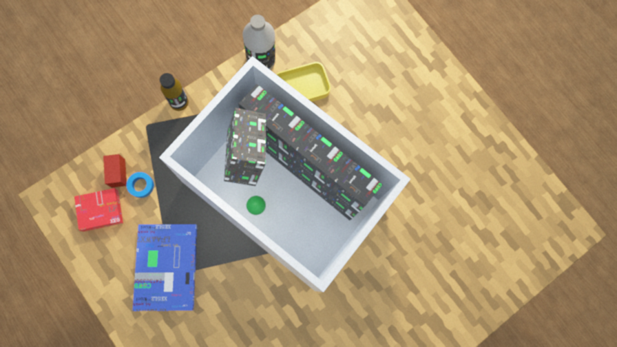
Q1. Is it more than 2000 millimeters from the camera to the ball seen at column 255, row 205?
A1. Nope

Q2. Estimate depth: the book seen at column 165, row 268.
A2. 1056 millimeters

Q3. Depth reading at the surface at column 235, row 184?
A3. 1116 millimeters

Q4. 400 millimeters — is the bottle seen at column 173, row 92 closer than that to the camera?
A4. Nope

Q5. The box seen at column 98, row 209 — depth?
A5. 1064 millimeters

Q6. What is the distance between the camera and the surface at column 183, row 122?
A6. 1145 millimeters

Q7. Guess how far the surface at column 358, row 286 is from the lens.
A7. 1085 millimeters

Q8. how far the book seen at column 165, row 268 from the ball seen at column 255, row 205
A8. 233 millimeters

